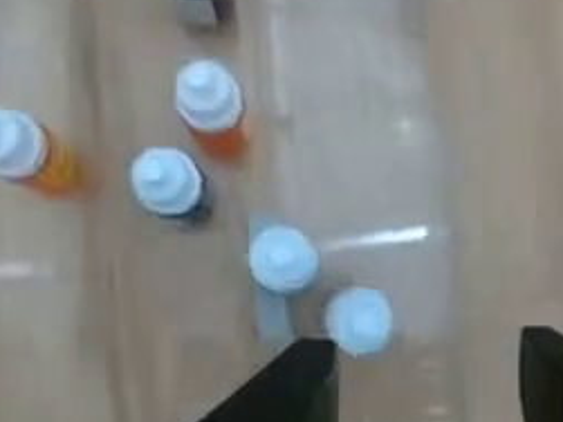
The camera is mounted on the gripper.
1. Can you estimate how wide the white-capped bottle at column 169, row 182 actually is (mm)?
19 millimeters
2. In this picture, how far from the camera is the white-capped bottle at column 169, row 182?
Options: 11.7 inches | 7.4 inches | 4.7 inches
7.4 inches
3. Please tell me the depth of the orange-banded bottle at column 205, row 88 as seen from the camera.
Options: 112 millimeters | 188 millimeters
188 millimeters
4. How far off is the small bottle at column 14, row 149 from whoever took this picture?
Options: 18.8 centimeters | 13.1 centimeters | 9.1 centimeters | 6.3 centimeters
18.8 centimeters
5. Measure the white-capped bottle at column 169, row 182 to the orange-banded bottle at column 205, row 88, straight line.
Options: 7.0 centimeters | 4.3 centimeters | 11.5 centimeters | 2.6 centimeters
2.6 centimeters
